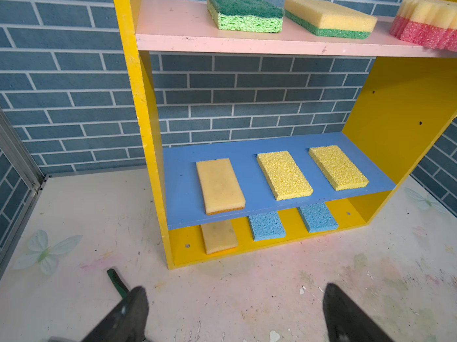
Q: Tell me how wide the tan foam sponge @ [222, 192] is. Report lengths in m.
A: about 0.068m
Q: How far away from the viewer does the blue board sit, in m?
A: about 0.406m
